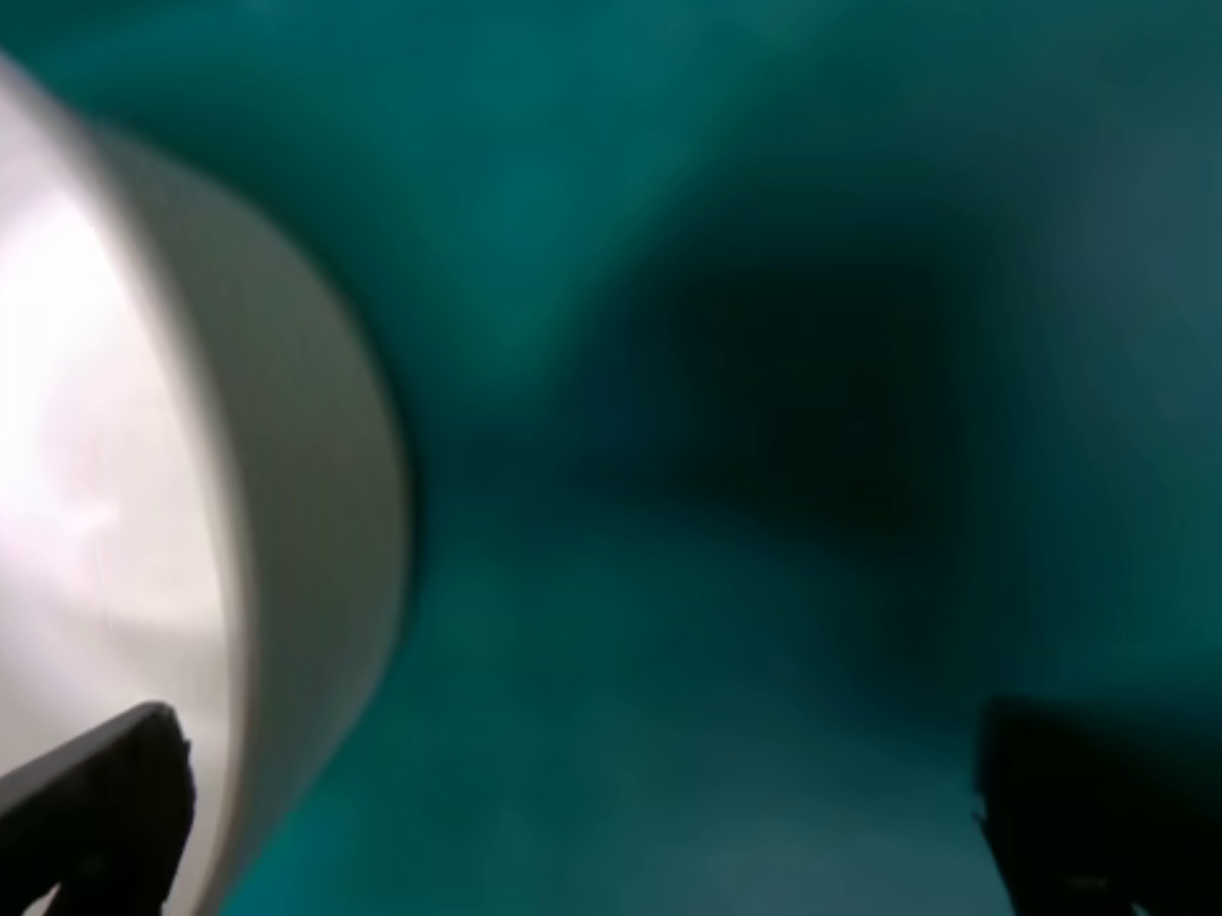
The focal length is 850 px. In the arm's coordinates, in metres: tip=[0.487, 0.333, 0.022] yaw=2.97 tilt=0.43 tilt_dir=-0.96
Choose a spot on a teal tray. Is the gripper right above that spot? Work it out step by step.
Teal tray: pixel (889, 285)
Going straight down, the gripper lands at: (636, 678)
Error right in the image ≈ 0.031 m
Error up in the image ≈ 0.052 m
Image right, in the arm's axes = (cos(yaw), sin(yaw)) = (cos(2.97), sin(2.97)) = (-0.985, 0.171)
Image up, in the arm's axes = (-sin(yaw), cos(yaw)) = (-0.171, -0.985)
Move = error right × image right + error up × image up = 0.031 × (-0.985, 0.171) + 0.052 × (-0.171, -0.985) = (-0.039, -0.046) m
Target = tip + move = (0.487, 0.333) + (-0.039, -0.046) = (0.448, 0.287) m
Length of the move = √((-0.039)² + (-0.046)²) = 0.060 m
Lined up (within 0.02 m)? 0.060 ≥ 0.02, so no
